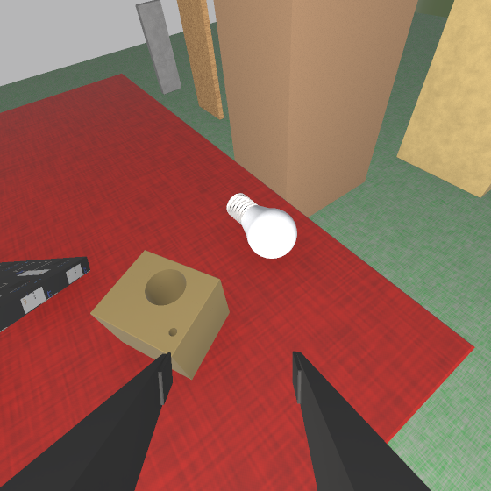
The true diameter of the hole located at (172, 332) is 0.5 cm.
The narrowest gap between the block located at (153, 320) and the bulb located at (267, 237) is 5.4 cm.
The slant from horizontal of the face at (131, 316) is 0°.
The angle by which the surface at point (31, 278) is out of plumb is 56°.
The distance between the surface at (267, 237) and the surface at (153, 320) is 11.1 cm.
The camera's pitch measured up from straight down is 39°.
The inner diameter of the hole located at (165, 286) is 2.9 cm.
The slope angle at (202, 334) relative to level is 90°.
